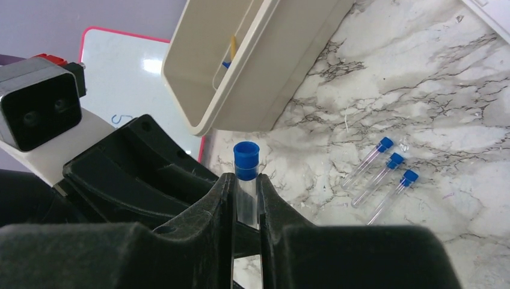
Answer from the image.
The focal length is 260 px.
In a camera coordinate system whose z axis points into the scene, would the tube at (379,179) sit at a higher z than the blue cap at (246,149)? Yes.
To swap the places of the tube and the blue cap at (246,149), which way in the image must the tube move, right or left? Left.
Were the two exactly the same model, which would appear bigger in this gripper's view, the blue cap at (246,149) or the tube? The blue cap.
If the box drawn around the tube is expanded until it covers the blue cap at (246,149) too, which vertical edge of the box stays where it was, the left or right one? Right.
